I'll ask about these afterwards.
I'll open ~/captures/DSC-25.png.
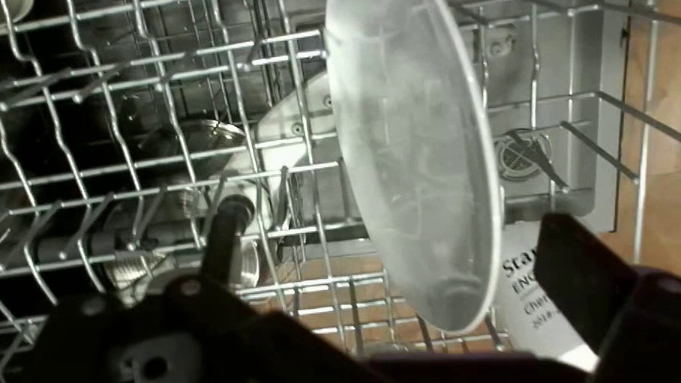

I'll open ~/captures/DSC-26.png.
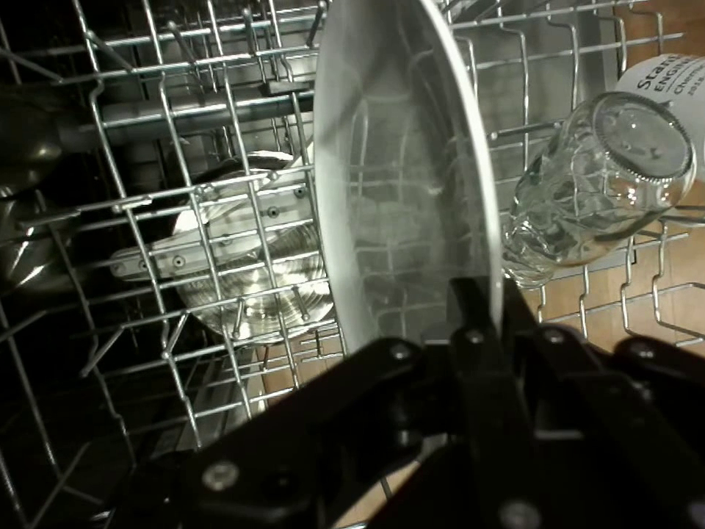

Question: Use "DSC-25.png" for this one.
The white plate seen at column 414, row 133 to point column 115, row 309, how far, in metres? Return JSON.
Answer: {"estimate_m": 0.200}

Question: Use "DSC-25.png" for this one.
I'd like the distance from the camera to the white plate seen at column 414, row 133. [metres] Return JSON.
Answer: {"estimate_m": 0.280}

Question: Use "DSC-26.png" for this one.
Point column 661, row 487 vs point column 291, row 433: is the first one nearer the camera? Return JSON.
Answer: {"estimate": true}

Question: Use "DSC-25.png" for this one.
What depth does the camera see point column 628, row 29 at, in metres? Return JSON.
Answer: {"estimate_m": 0.731}

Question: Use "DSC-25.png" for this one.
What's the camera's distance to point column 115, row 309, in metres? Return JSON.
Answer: {"estimate_m": 0.104}

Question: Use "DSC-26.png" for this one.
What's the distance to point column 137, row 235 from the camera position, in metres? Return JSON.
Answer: {"estimate_m": 0.376}

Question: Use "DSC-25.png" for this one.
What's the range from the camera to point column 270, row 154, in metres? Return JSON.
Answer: {"estimate_m": 0.404}

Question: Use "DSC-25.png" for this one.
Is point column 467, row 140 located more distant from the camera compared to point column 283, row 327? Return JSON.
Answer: {"estimate": true}

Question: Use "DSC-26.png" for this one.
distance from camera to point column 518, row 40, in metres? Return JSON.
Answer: {"estimate_m": 0.403}

